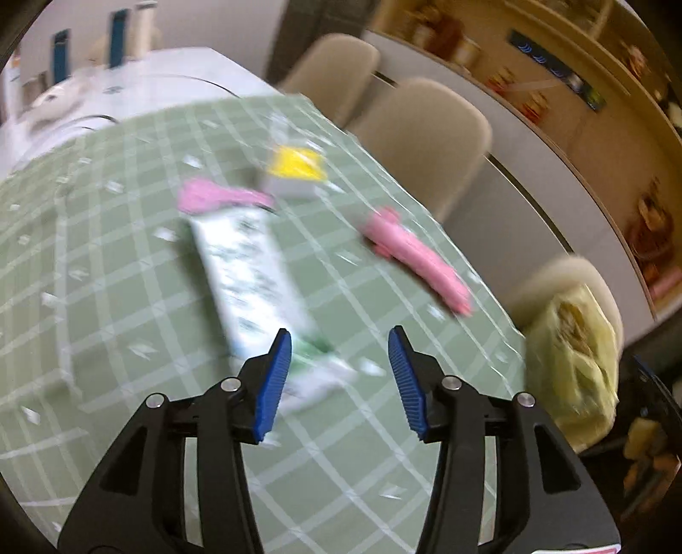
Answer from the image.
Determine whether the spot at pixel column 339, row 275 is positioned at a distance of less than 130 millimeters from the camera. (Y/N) N.
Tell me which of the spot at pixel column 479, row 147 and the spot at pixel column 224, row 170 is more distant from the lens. spot at pixel column 479, row 147
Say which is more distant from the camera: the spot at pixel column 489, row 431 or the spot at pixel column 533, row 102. spot at pixel column 533, row 102
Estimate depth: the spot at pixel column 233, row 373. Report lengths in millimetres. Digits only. 162
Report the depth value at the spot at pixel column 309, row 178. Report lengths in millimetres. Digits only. 260
